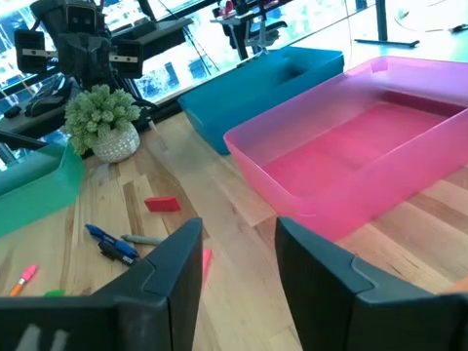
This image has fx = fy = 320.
Asked which side of the red eraser at (158, 204) the pink eraser at (32, 268) is on, which answer would be a lie, right or left? Right.
Splitting the picture with one vertical line so the pink eraser at (32, 268) and the red eraser at (158, 204) land on different sides, which side gets the pink eraser at (32, 268): right or left? Left.
